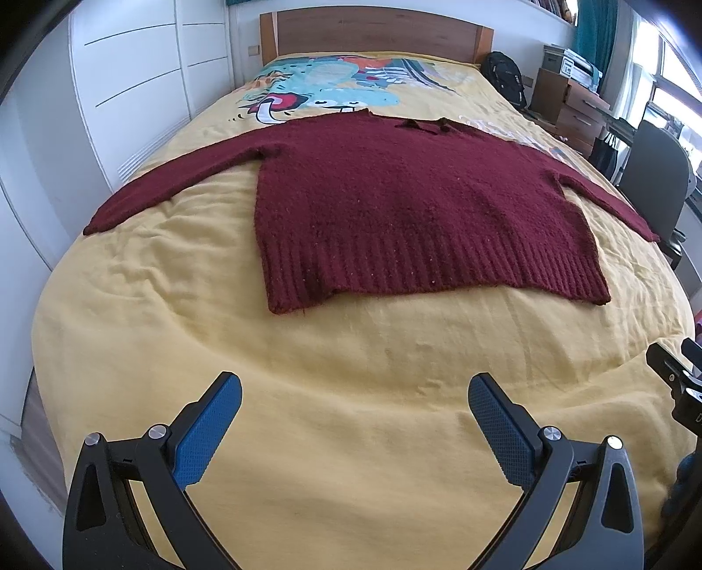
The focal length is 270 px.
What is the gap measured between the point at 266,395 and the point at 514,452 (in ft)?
0.58

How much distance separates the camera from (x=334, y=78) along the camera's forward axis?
2.740 feet

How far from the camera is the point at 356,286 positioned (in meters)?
0.24

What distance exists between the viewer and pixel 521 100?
1.18 metres

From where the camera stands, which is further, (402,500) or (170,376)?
(170,376)

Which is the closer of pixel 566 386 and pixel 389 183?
pixel 566 386

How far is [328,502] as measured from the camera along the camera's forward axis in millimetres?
142

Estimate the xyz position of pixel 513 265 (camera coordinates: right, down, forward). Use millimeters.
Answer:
(170, -30, 250)

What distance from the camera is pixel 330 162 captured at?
1.115ft

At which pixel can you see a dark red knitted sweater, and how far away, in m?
(413, 197), 0.297 m

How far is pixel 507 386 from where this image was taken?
20.0cm

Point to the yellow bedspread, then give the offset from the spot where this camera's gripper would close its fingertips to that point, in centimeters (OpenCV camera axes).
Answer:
(351, 373), offset (-0.2, 3.0, 7.9)

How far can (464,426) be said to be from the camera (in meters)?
0.18

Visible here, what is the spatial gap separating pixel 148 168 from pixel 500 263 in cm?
65.7

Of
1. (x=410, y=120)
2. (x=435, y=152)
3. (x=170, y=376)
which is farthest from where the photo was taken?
(x=410, y=120)

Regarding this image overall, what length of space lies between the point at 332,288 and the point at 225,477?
7.15 inches

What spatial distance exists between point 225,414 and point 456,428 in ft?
0.55

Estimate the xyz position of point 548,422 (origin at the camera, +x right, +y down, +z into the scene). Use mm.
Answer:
(170, 114, 170)

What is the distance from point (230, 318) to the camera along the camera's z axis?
23.2 cm
